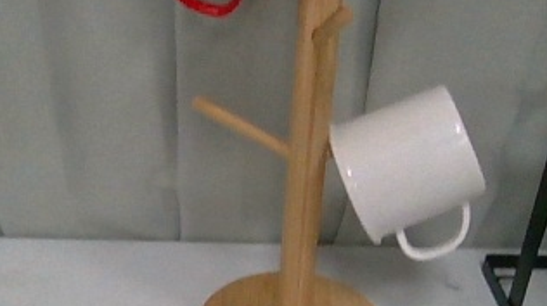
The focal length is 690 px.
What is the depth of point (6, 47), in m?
0.44
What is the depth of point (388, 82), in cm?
44.3
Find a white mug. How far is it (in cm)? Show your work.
Location: (405, 156)
Edges: (352, 203), (475, 157)
Span in the image = √((475 - 352)² + (203 - 157)²) = 131 px
Actual span ≈ 6.6 cm
Depth = focal length × actual span / span in the image = 690 × 6.6 / 131 = 34.8 cm
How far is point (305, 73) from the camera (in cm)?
34.6
